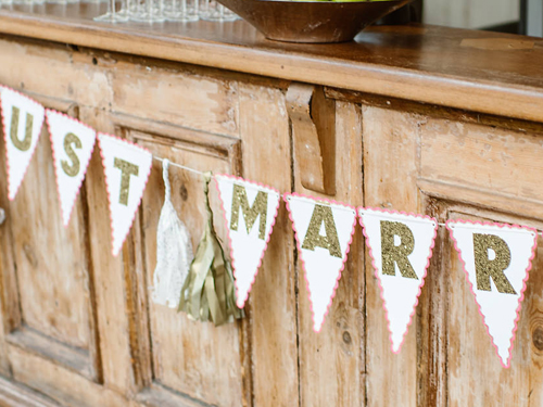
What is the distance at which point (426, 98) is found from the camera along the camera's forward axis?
145cm

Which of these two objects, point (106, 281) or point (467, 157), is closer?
point (467, 157)

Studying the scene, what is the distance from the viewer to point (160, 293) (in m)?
1.87

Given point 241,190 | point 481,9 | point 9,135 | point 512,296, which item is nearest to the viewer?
point 512,296

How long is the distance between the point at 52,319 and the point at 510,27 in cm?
294

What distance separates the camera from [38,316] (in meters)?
2.39

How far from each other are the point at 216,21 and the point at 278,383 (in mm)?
654

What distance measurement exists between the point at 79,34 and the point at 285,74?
20.0 inches

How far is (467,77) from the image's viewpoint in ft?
4.67

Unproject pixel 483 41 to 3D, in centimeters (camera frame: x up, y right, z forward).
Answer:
(26, 34, 173)

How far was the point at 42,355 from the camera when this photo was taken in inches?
93.4

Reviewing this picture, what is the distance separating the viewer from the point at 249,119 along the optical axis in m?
1.76

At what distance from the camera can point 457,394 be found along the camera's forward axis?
160cm

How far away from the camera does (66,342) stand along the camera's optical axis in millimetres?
2330

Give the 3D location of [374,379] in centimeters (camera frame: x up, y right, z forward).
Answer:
(-28, 16, 170)

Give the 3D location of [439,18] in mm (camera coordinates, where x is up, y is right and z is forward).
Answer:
(924, 840, 5390)

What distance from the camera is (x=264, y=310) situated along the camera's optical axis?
1842 mm

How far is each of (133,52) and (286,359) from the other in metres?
0.59

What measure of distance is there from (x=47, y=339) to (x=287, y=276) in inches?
31.7

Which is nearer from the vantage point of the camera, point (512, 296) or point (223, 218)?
point (512, 296)

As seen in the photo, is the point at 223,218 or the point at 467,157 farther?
the point at 223,218

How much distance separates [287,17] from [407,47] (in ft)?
0.63

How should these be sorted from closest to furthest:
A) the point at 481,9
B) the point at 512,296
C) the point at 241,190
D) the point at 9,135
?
the point at 512,296 → the point at 241,190 → the point at 9,135 → the point at 481,9
